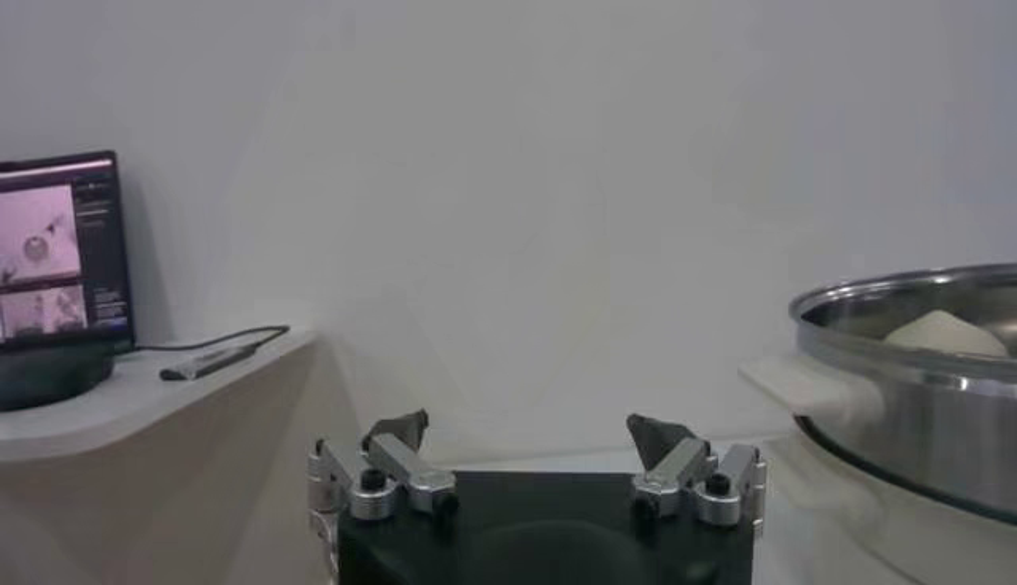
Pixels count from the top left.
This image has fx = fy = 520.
Please, the length of the handle at pixel (823,393) in centimeters? Leave out the unit. -> 8.6
Distance of the handle at pixel (823,393) from the lens in centimeters? Leave out the unit. -> 28.7
